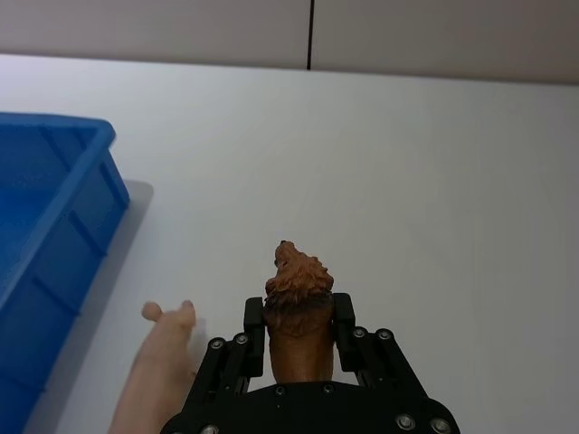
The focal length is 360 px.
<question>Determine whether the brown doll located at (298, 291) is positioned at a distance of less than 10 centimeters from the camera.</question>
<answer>No</answer>
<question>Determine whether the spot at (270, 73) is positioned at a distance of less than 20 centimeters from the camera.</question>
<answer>No</answer>
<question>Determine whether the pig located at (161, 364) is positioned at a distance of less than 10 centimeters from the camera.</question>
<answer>No</answer>
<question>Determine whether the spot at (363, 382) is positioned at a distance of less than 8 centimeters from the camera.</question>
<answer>No</answer>
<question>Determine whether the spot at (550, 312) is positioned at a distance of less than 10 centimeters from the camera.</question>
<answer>No</answer>
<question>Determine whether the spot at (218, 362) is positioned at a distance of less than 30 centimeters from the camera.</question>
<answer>Yes</answer>
